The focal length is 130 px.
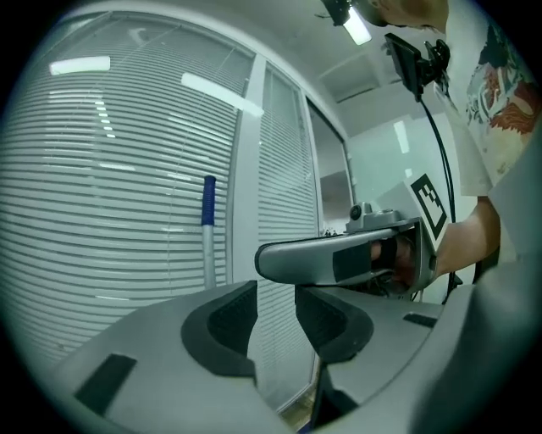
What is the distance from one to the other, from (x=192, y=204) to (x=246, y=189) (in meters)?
0.176

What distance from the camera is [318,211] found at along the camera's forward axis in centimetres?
70.6

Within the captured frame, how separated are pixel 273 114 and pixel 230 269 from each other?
2.423 feet

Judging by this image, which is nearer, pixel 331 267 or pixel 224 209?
pixel 331 267

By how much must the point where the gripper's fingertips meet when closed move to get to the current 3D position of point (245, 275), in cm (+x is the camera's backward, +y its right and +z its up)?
(-25.8, -9.9, -12.6)

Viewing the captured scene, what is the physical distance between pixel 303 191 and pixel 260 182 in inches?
10.58

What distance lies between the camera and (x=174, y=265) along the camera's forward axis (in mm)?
258

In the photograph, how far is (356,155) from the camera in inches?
52.95

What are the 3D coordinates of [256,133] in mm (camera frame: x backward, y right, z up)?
(-462, -75, 340)

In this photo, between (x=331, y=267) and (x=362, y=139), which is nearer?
(x=331, y=267)

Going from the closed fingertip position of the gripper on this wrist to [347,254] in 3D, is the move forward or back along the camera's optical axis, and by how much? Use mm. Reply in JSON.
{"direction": "back", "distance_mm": 37}

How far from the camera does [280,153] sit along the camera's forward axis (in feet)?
1.825

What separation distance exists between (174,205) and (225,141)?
274mm

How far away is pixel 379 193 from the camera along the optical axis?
1.151 m

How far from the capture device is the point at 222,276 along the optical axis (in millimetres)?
332

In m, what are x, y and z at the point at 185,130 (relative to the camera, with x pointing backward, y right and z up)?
(-0.299, -0.274, 0.264)

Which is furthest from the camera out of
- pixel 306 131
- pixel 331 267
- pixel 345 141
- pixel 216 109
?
pixel 345 141

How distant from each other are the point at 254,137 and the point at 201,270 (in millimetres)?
498

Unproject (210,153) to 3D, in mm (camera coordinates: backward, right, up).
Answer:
(-353, -202, 202)

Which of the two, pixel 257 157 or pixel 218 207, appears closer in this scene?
pixel 218 207

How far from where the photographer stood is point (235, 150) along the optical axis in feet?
1.340

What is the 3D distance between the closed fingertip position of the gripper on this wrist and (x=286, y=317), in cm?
51.0

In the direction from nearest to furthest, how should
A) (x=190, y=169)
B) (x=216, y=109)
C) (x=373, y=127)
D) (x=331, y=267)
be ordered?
(x=331, y=267)
(x=190, y=169)
(x=216, y=109)
(x=373, y=127)

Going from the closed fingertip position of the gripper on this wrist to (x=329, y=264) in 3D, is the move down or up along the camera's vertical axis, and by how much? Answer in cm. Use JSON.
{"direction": "up", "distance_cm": 2.4}

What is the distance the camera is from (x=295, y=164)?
619mm

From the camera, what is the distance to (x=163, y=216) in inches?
10.08

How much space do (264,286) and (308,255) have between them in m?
0.404
